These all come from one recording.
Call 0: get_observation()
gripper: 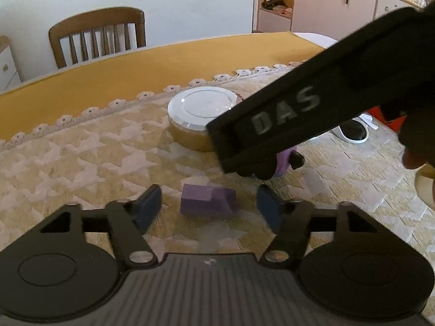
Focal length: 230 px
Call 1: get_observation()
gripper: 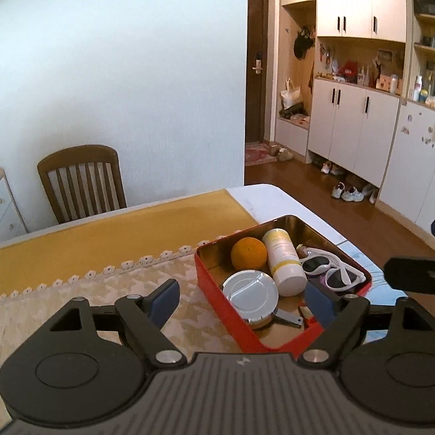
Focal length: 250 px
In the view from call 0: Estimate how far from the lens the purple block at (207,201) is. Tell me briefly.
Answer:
The distance from the camera to the purple block at (207,201) is 5.7 inches.
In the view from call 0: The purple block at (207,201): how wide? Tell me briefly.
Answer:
The purple block at (207,201) measures 0.8 inches across.
